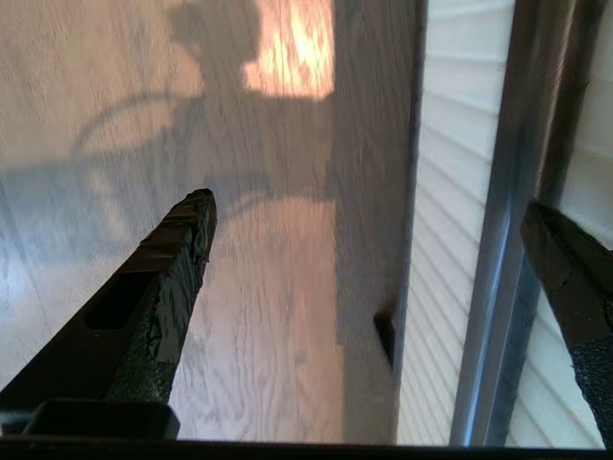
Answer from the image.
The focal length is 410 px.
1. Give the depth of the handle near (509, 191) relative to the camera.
14.9 centimeters
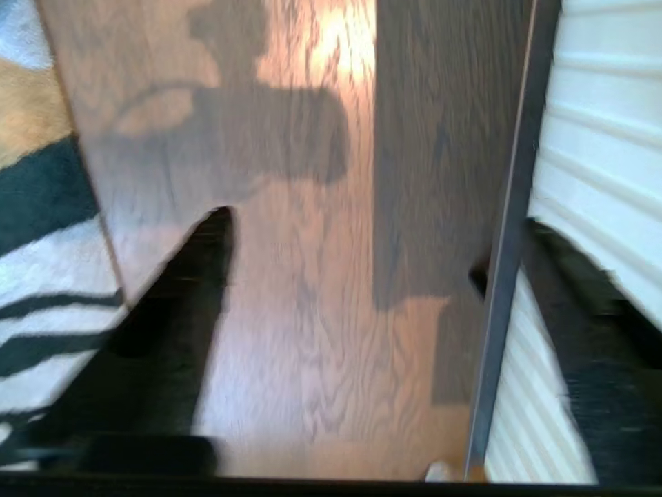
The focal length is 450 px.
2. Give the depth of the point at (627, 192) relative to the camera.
26.0 centimeters
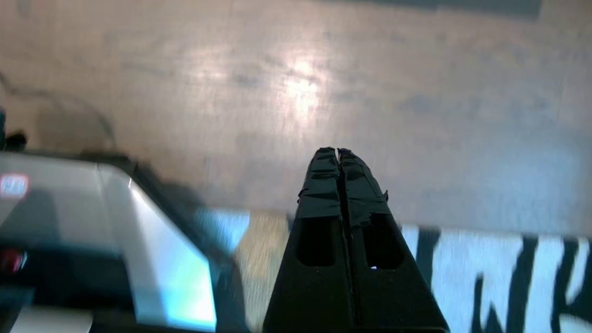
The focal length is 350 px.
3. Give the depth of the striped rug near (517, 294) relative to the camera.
63.2 centimeters
